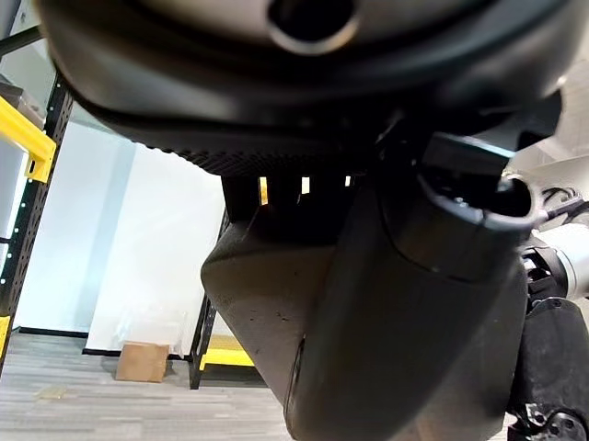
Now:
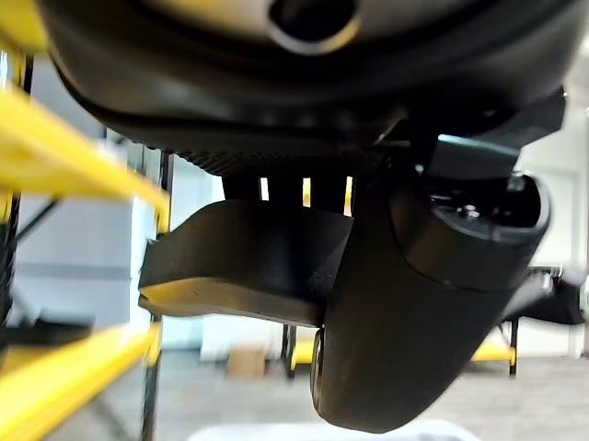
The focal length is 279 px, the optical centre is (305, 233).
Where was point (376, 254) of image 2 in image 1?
on the gripper
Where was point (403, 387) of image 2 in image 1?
on the gripper
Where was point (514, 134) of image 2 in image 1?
on the gripper
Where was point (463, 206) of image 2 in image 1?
on the gripper
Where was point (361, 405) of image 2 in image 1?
on the gripper
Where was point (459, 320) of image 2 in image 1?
on the gripper
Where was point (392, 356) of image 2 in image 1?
on the gripper
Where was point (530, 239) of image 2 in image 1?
on the gripper
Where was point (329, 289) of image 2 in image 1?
on the gripper
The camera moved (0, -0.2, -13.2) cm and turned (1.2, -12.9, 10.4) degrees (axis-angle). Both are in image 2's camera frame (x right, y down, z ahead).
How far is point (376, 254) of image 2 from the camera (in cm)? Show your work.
In image 1: it moves with the camera, so can't triangulate
Estimated depth ≈ 6.3 cm
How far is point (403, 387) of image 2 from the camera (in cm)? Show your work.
In image 1: it moves with the camera, so can't triangulate
Estimated depth ≈ 7.5 cm
